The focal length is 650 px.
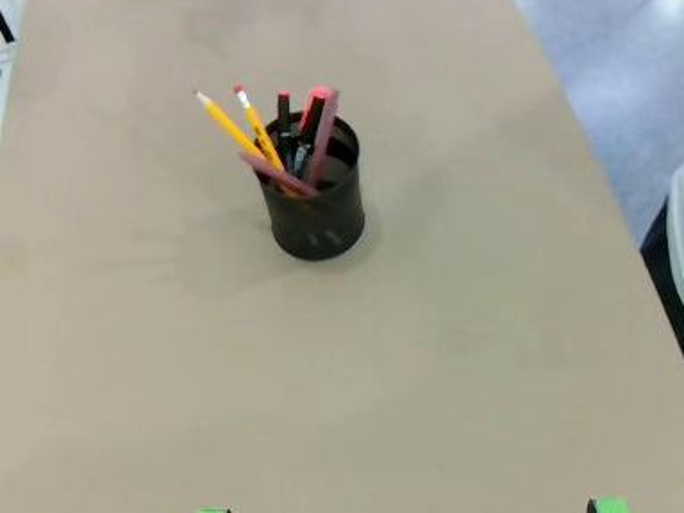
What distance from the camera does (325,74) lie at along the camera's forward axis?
660 millimetres

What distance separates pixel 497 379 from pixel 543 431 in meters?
0.06

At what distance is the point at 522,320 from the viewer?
516mm

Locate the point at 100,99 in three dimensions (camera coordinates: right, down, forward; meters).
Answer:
(-0.266, -0.177, 0.672)

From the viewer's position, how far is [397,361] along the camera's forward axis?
0.51m

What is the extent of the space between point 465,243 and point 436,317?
74 millimetres

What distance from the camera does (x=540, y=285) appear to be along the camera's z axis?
53.1 centimetres

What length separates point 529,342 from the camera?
507mm

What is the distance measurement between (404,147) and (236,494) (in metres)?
0.34

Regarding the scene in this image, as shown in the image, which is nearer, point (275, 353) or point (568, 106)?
point (275, 353)

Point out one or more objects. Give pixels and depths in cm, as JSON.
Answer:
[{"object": "pens", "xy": [283, 117], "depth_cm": 48.9}, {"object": "pen holder", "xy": [315, 199], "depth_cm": 47.8}]

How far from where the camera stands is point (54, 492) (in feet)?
1.55

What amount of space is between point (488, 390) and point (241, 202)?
27.6 centimetres

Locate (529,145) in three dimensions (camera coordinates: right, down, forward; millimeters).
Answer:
(177, -109, 600)

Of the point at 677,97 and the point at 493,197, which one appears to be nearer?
the point at 493,197

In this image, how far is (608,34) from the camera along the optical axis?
1994mm

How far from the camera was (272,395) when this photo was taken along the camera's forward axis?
0.50 m

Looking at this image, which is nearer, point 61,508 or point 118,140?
point 61,508
